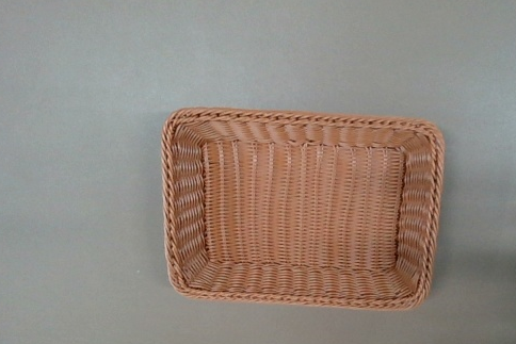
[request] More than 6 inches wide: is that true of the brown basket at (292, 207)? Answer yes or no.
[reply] Yes
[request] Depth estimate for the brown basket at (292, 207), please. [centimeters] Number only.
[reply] 57.8
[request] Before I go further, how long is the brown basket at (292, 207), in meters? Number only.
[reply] 0.343
